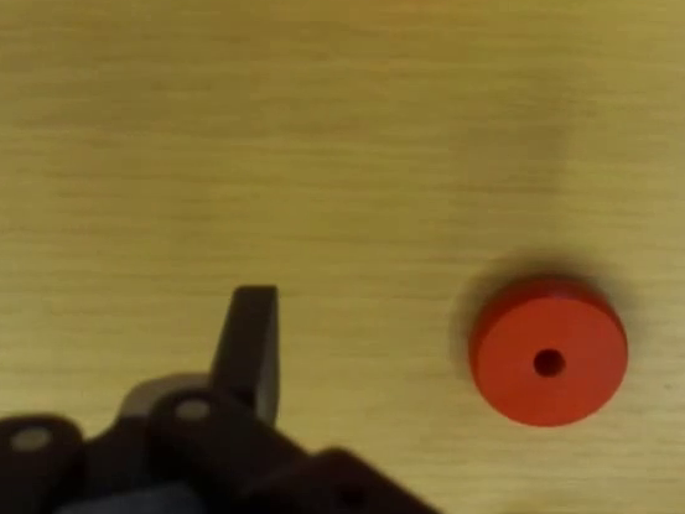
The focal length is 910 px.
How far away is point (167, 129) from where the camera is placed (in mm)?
203

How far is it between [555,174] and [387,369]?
64 millimetres

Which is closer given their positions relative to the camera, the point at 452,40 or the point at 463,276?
the point at 452,40

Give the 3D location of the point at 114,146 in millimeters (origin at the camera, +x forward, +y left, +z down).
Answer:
(205, 52, -25)

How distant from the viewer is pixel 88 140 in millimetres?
205

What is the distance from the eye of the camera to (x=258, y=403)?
129 millimetres

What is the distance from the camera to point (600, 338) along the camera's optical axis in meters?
0.21

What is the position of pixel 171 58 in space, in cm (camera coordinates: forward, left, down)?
(19.6, 3.7, -4.3)

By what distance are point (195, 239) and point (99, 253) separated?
23mm

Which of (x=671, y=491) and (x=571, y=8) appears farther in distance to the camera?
(x=671, y=491)

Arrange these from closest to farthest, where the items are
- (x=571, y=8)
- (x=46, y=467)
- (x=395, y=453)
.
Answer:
(x=46, y=467) → (x=571, y=8) → (x=395, y=453)

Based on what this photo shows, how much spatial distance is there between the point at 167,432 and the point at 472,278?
0.12 meters

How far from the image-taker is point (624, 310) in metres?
0.22

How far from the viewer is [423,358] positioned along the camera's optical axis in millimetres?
226

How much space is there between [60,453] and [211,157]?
0.357 ft

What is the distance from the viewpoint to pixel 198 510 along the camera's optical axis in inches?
4.38

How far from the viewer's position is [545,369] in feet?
0.72

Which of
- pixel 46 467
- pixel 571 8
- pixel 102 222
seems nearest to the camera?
pixel 46 467

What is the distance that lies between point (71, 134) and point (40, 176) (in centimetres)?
1.3

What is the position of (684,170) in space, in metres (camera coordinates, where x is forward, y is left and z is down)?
(0.205, -0.078, -0.020)

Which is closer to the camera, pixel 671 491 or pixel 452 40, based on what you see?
pixel 452 40

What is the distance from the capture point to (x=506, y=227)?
0.693 ft

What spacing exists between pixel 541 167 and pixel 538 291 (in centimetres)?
2.9
